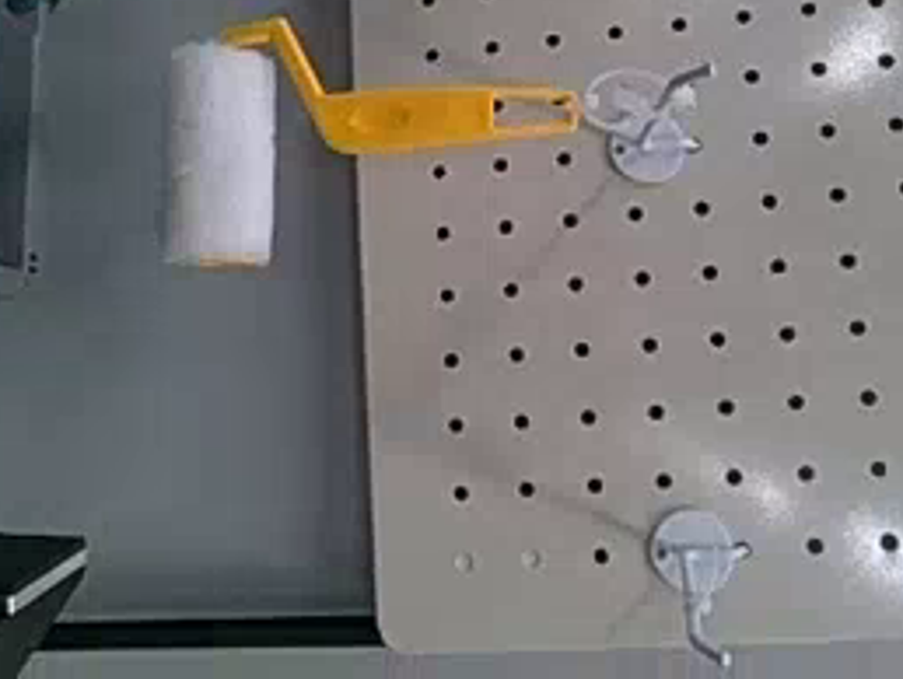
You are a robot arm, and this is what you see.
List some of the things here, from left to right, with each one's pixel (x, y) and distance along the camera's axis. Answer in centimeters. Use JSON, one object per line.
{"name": "yellow paint roller", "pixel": [218, 211], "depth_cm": 27.1}
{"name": "white wall hook", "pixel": [645, 117], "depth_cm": 34.2}
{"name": "white wall hook", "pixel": [691, 547], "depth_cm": 31.1}

